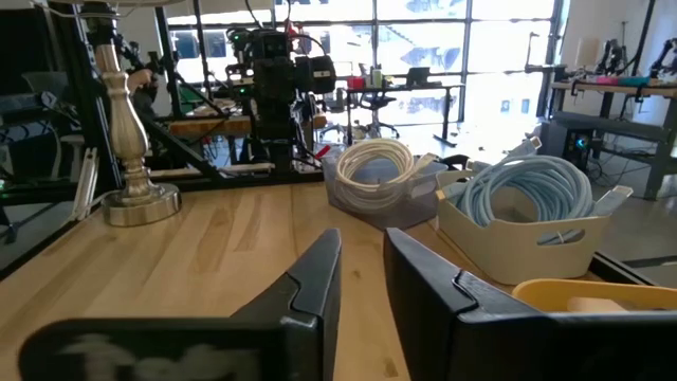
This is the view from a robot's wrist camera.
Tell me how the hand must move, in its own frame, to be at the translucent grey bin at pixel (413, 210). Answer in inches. In the end effector's own frame, reaching the translucent grey bin at pixel (413, 210) takes a move of 4.3in to the right, 6.6in down and 15.9in forward.
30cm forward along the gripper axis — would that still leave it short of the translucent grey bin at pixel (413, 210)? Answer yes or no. yes
